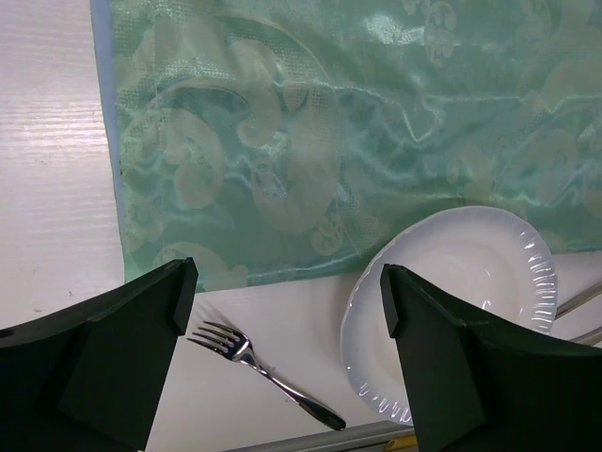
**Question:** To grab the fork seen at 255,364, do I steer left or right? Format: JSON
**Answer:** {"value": "left"}

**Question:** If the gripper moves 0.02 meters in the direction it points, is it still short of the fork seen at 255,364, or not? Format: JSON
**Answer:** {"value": true}

